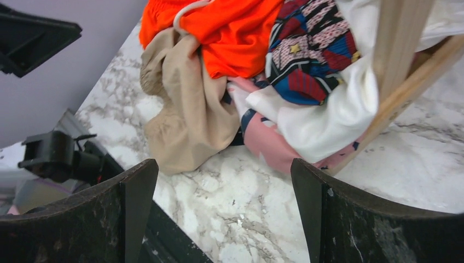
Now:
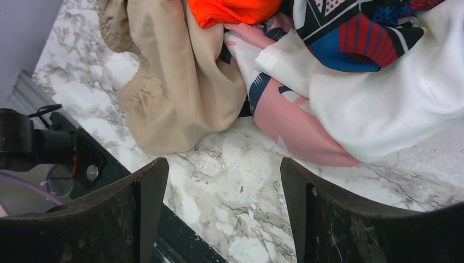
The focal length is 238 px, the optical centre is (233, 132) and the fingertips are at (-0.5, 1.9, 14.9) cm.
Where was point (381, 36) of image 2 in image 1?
[311, 81]
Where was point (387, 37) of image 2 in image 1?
[315, 82]
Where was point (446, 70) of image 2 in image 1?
[349, 101]
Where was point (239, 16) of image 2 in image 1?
[237, 72]
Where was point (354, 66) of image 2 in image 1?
[302, 100]
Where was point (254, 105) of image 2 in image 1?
[244, 130]
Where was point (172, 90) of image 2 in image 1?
[187, 118]
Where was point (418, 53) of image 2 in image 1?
[340, 94]
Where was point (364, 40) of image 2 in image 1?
[302, 83]
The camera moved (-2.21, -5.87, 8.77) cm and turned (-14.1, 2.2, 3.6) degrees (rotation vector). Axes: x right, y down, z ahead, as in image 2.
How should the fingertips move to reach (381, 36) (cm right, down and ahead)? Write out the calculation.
Match in image 1: (311, 81)
Lens distortion: small
Without the rotation = (311, 81) rotated by (14.1, -2.2, -3.6) degrees = (302, 11)
Parallax in x = 302 − 381 = -79 px
Pixels from centre = 302 − 233 = 69 px
Depth = (focal length × move right − pixels from centre × move ahead) ÷ parallax = (238 × (-2.21) − 69 × 8.77) ÷ (-79) = (-525.98 − 605.13) ÷ (-79) = -1131.11 ÷ (-79) = 14.3 cm
Right of the camera ≈ 9.0 cm
Down from the camera ≈ -5.9 cm
Offset = (right, down, depth) − fingertips = (9.0, -5.9, 14.3) − (-0.5, 1.9, 14.9) = (9.5, -7.8, -0.6) cm
Would closing now pinch that exact spot? no
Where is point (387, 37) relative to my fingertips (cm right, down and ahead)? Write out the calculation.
Match in image 1: (315, 82)
Lens distortion: small
Without the rotation = (315, 82) rotated by (14.1, -2.2, -3.6) degrees = (306, 12)
Parallax in x = 306 − 387 = -81 px
Pixels from centre = 306 − 233 = 73 px
Depth = (focal length × move right − pixels from centre × move ahead) ÷ parallax = (238 × (-2.21) − 73 × 8.77) ÷ (-81) = (-525.98 − 640.21) ÷ (-81) = -1166.19 ÷ (-81) = 14.4 cm
Right of the camera ≈ 9.5 cm
Down from the camera ≈ -5.8 cm
Offset = (right, down, depth) − fingertips = (9.5, -5.8, 14.4) − (-0.5, 1.9, 14.9) = (10.0, -7.7, -0.5) cm
Would closing now pinch that exact spot? no
